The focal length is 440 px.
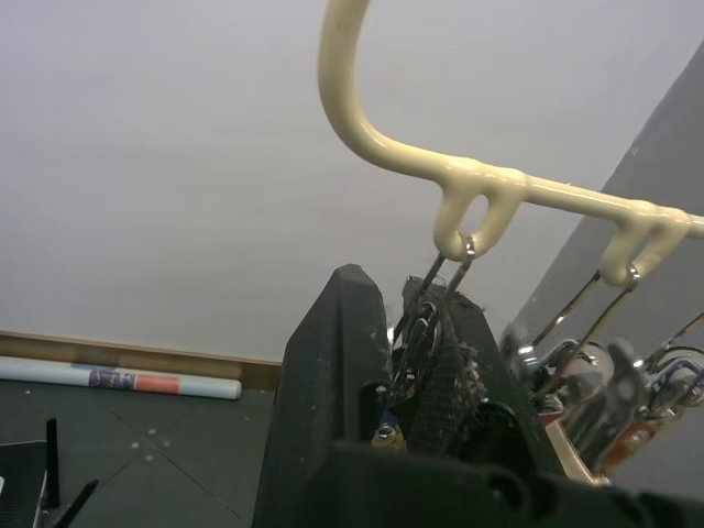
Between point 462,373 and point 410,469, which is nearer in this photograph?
point 410,469

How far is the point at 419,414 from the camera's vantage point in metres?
0.08

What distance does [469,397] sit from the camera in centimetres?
6.5

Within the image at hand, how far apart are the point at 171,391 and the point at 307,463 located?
3.308 ft

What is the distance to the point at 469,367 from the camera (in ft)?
0.23

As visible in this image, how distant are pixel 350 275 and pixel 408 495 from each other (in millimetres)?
49

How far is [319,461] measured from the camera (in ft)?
0.20

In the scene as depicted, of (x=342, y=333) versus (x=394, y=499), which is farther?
(x=342, y=333)

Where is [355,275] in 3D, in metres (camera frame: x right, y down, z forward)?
(0.002, 0.003, 0.089)

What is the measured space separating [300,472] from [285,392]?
12 millimetres

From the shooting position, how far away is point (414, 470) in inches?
1.86

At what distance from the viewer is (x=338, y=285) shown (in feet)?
0.28

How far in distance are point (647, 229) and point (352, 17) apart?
3.97 inches

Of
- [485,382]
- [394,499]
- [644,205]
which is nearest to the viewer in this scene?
[394,499]

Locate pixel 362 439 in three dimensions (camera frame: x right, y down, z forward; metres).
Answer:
(0.002, 0.025, 0.062)

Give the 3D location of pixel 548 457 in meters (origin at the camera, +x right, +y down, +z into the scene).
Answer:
(0.029, 0.028, 0.062)

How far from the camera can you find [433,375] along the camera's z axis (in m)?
0.08

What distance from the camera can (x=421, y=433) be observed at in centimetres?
7.6

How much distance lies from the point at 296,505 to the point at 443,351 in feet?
0.12

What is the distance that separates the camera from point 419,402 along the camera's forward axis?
0.08m

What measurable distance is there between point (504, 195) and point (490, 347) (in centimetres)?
4.1

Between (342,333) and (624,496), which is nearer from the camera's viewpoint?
(624,496)

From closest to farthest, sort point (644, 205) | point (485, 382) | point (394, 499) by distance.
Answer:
point (394, 499)
point (485, 382)
point (644, 205)
